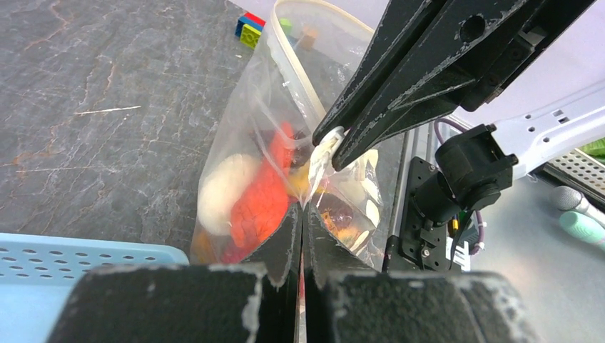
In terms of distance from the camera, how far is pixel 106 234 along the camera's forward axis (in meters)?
0.293

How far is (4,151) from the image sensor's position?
0.989 ft

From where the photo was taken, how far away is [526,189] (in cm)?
62.2

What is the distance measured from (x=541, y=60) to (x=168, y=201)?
26.44 inches

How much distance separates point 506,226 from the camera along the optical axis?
20.80 inches

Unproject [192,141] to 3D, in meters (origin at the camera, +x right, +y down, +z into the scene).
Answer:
(-0.146, -0.039, 0.390)

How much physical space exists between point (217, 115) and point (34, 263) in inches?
10.44

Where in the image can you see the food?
(260, 204)

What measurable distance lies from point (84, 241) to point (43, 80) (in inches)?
10.56

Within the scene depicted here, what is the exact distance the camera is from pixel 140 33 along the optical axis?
466 mm

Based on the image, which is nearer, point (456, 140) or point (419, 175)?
point (456, 140)

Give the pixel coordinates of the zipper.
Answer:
[290, 68]

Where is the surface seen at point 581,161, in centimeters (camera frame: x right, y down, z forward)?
(56.5, -2.1, 62.9)

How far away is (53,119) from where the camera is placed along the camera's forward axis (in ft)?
1.106

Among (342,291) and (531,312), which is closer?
(342,291)

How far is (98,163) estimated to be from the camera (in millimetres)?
329

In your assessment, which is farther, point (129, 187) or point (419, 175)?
point (419, 175)

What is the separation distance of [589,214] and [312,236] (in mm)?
708

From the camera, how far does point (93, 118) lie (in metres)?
0.356
